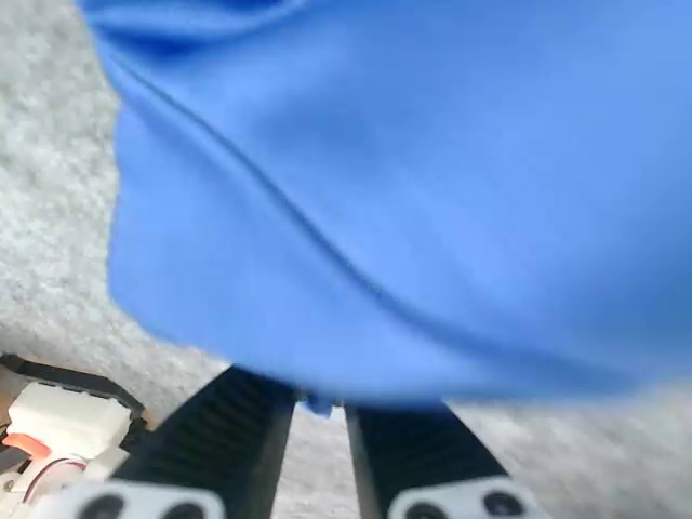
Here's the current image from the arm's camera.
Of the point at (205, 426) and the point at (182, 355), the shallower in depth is the point at (205, 426).
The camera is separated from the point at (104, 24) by 84 mm.
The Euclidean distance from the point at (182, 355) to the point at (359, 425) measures 98 mm.
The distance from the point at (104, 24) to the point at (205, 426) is 74 mm.
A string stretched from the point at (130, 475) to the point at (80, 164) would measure 78 mm.
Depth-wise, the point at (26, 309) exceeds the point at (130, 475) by 106 mm.
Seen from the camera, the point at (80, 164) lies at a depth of 120 mm.
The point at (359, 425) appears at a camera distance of 99 mm.
